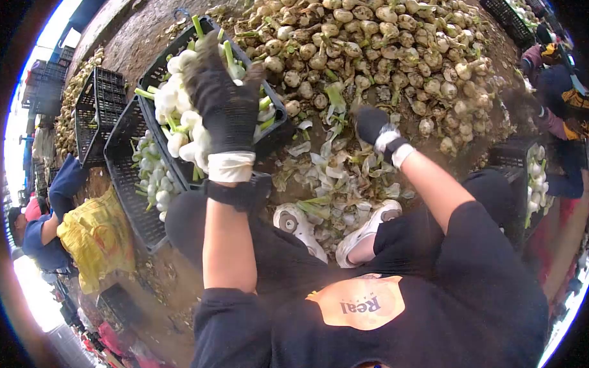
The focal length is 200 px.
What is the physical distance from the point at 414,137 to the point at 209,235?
2.184 ft

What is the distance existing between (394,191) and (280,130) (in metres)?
0.422

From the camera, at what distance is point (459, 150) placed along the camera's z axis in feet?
1.717

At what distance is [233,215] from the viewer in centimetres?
23.0

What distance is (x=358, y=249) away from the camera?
54.9 cm

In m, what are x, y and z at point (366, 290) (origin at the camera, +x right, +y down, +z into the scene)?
(0.100, 0.152, 0.237)

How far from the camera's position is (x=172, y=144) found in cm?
39.8

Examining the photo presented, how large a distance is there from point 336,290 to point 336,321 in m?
0.062

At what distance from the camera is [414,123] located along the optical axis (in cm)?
55.9

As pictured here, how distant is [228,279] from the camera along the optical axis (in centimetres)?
23.6

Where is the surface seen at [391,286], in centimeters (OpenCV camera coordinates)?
(13.0, 14.0, 21.8)

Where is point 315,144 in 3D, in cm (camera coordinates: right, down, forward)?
(6.6, -12.1, 60.1)

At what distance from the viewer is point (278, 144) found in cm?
61.6

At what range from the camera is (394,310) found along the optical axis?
0.182 m

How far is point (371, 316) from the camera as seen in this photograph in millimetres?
199
